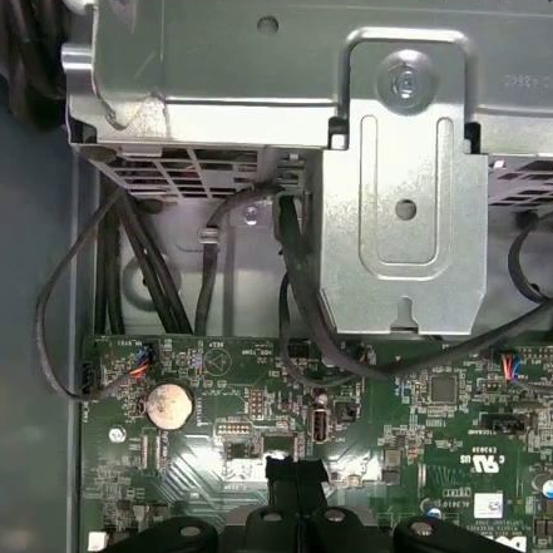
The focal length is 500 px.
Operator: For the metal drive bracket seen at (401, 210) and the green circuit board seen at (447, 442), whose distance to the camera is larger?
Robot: The farther one is the green circuit board.
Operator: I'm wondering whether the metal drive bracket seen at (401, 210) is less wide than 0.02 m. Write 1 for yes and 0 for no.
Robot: 0
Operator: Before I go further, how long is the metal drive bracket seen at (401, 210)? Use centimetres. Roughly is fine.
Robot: I make the metal drive bracket seen at (401, 210) about 9 cm.
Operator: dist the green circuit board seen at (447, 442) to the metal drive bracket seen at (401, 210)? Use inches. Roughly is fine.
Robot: Approximately 5 in.
